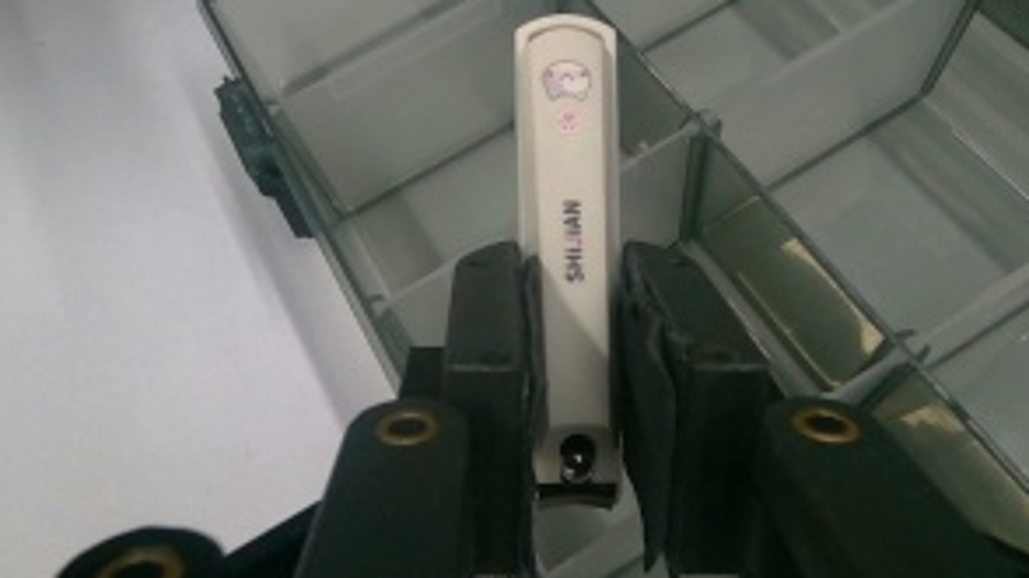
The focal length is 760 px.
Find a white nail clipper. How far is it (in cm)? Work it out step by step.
Location: (565, 43)
Edge pixels: (563, 15), (577, 498)
Span in the image = sqrt((577 - 563)^2 + (498 - 15)^2) = 483 px
Physical span: about 5.9 cm
Depth = focal length * physical span / span in the image = 760 * 5.9 / 483 = 9.3 cm
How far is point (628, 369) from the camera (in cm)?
8.8
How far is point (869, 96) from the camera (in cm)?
15.4
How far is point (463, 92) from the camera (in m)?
0.163
